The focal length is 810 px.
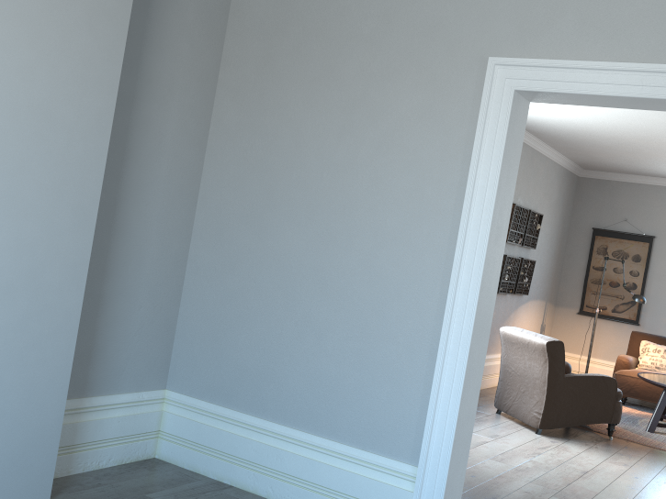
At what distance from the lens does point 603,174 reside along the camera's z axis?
33.9 ft

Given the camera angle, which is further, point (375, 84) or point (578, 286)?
point (578, 286)

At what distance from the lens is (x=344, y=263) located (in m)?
3.89

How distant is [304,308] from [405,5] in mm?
1526

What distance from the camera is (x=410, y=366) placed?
367 cm

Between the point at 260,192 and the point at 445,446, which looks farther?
the point at 260,192

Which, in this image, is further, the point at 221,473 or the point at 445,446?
the point at 221,473

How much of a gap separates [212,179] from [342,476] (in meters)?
1.68

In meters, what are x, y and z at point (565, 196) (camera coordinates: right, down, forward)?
(2.94, -0.67, 10.16)

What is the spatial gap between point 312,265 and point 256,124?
0.82m

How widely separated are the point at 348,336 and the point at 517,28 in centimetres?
159

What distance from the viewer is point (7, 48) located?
3.00 m

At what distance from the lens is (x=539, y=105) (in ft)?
22.8

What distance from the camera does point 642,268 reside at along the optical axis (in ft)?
32.8

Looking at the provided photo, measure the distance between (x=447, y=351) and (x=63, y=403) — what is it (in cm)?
164

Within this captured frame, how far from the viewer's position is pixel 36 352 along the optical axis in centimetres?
331

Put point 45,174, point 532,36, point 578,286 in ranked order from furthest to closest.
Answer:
point 578,286, point 532,36, point 45,174

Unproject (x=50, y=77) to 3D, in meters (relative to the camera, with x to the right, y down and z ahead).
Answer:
(-1.07, -0.65, 3.17)

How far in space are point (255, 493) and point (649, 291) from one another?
7.39 meters

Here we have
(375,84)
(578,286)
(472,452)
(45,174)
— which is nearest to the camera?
(45,174)

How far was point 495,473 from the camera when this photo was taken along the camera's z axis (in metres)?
5.10

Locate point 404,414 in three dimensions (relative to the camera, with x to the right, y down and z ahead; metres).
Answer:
(0.32, 0.75, 3.67)

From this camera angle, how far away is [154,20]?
155 inches
